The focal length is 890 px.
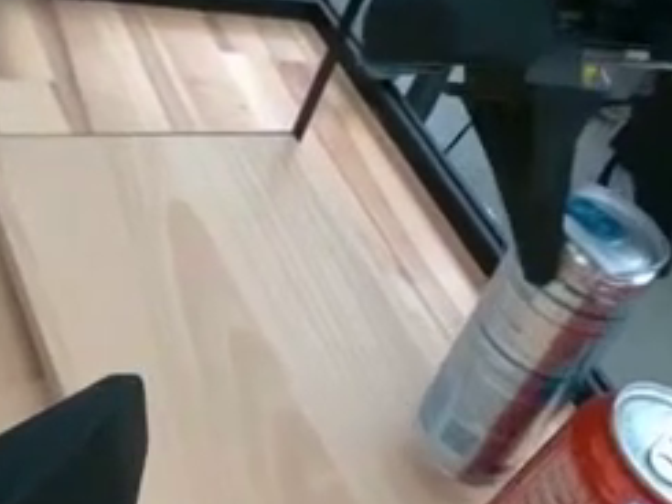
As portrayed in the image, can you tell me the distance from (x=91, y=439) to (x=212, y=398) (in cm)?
31.2

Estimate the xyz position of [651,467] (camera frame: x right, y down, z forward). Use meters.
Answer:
(0.103, 0.070, 0.289)

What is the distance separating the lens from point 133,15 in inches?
26.59

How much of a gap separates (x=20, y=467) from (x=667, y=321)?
7.479ft

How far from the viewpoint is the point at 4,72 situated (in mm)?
568

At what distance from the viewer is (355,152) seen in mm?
661

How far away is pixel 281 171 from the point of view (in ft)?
1.753

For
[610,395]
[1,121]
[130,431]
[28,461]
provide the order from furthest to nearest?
[1,121], [610,395], [130,431], [28,461]

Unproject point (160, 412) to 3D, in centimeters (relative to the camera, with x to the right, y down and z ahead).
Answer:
(-7.5, 6.8, 37.9)

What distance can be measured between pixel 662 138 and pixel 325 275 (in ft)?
0.668

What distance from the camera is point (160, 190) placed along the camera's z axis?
1.566 feet

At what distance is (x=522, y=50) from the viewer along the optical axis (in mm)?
277

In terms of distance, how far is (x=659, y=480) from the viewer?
0.286 metres

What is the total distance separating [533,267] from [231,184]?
0.763 ft

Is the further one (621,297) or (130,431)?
(621,297)

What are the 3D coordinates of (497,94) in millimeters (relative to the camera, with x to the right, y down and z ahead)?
(53, -51, 289)

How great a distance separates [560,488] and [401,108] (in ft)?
1.466

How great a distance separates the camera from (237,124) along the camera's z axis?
2.061 ft

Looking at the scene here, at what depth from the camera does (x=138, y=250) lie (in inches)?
17.31

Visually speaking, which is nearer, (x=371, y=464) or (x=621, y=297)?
(x=621, y=297)

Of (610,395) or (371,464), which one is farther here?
(371,464)

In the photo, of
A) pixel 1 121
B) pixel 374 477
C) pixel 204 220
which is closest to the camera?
pixel 374 477

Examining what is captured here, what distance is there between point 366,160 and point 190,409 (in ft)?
1.043
